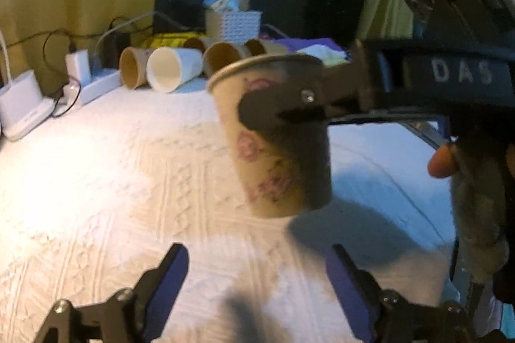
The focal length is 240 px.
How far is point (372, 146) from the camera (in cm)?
27.9
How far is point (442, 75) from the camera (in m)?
0.04
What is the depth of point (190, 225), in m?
0.17
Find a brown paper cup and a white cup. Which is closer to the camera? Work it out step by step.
Brown paper cup: at (281, 166), depth ≈ 11.5 cm
White cup: at (171, 68), depth ≈ 30.3 cm
Comparison: 11.5 < 30.3
Answer: brown paper cup
